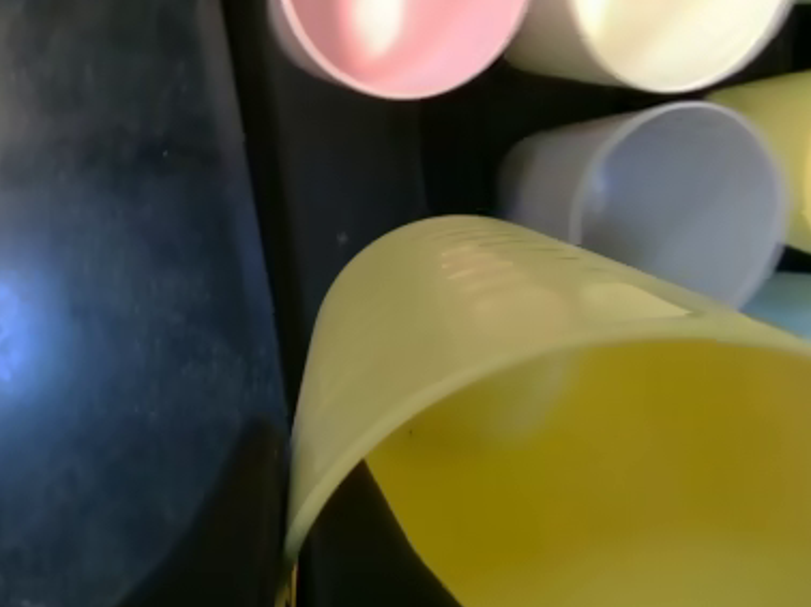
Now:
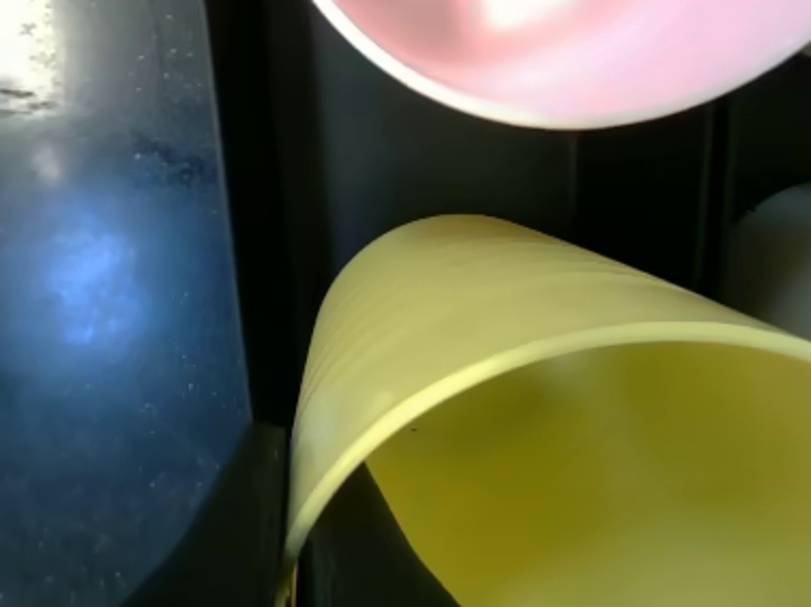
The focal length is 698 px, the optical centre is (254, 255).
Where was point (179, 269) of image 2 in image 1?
[185, 224]
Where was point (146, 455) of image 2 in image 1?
[172, 349]
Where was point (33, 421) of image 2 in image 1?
[96, 335]
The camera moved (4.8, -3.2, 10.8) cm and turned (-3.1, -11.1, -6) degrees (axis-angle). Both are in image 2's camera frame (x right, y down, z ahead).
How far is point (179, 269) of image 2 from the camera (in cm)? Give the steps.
Match in image 1: (185, 224)
Lens distortion: small
Corrected for the turn = (185, 224) rotated by (3.1, 11.1, 6) degrees = (326, 186)
Disparity in x = 326 - 179 = 147 px
Pixels from centre = 326 - 254 = 72 px
Depth = (focal length * move right - pixels from centre * move ahead) / disparity = (698 * 4.8 - 72 * 10.8) / 147 = (3350.4 - 777.6) / 147 = 2572.8 / 147 = 17.5 cm
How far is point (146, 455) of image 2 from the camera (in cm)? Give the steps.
Match in image 1: (172, 349)
Lens distortion: small
Corrected for the turn = (172, 349) rotated by (3.1, 11.1, 6) degrees = (300, 308)
Disparity in x = 300 - 146 = 154 px
Pixels from centre = 300 - 254 = 46 px
Depth = (focal length * move right - pixels from centre * move ahead) / disparity = (698 * 4.8 - 46 * 10.8) / 154 = (3350.4 - 496.8) / 154 = 2853.6 / 154 = 18.5 cm
